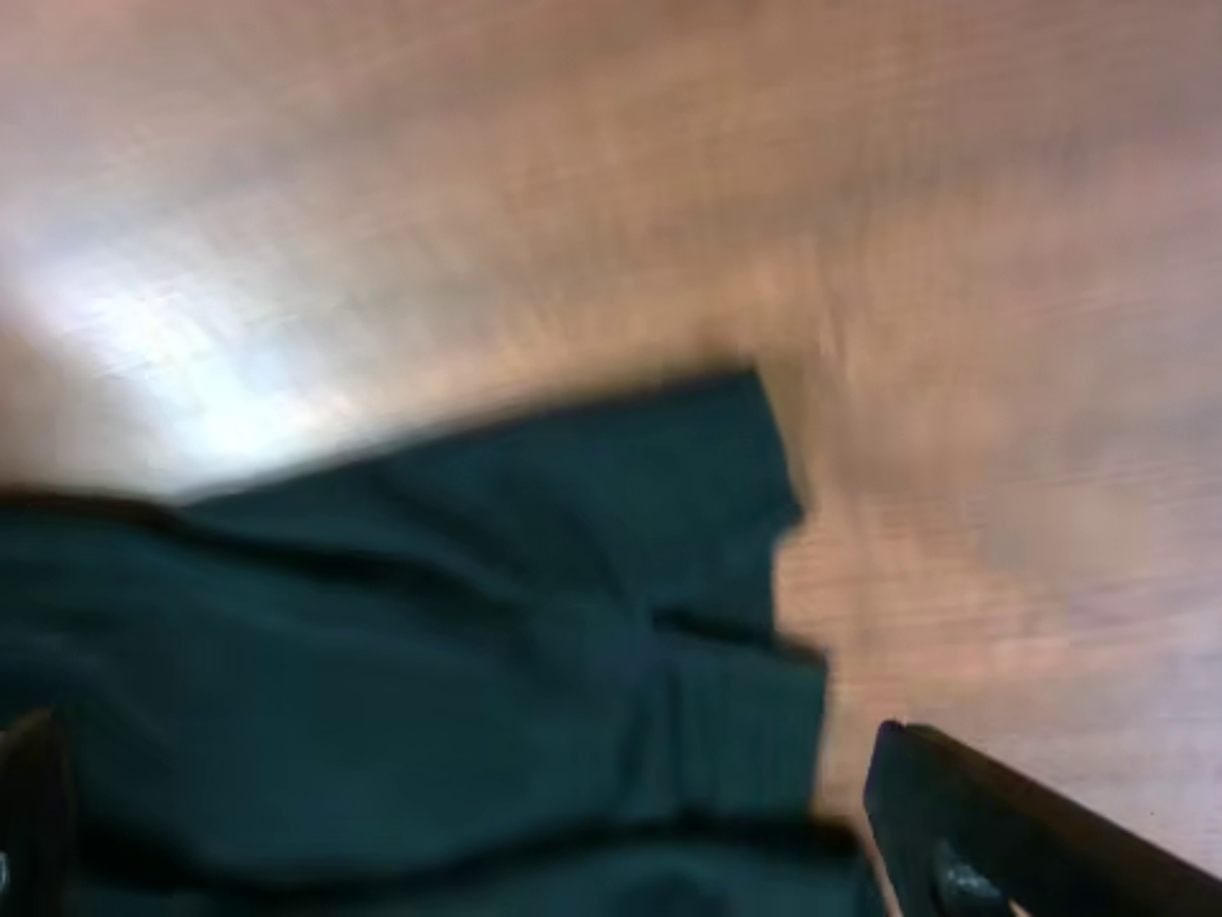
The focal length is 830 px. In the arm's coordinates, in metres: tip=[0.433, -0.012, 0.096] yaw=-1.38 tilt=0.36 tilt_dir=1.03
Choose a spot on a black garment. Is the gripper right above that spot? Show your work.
Black garment: pixel (423, 686)
Where the gripper would land: (613, 524)
Offset right in the image ≈ -0.049 m
Offset up in the image ≈ -0.050 m
Image right, in the arm's axes = (cos(yaw), sin(yaw)) = (cos(-1.38), sin(-1.38)) = (0.190, -0.982)
Image up, in the arm's axes = (-sin(yaw), cos(yaw)) = (0.982, 0.190)
Move = offset right × image right + offset up × image up = -0.049 × (0.190, -0.982) + (-0.050) × (0.982, 0.190) = (-0.058, 0.039) m
Target = tip + move = (0.433, -0.012) + (-0.058, 0.039) = (0.375, 0.027) m
Distance to move = √((-0.058)² + 0.039²) = 0.070 m
Lined up (within 0.02 m)? 0.070 ≥ 0.02, so no
